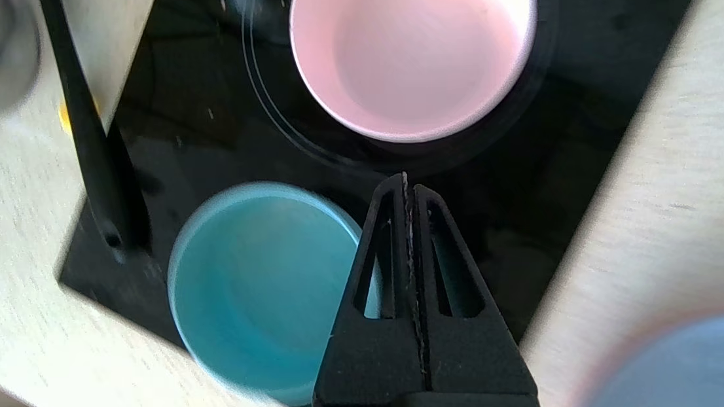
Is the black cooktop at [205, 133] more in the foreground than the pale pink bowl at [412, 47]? No.
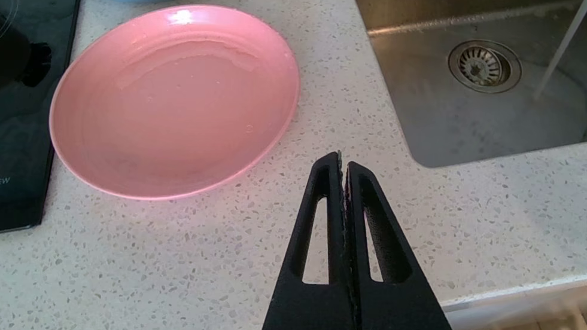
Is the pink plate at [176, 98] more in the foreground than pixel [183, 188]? No.
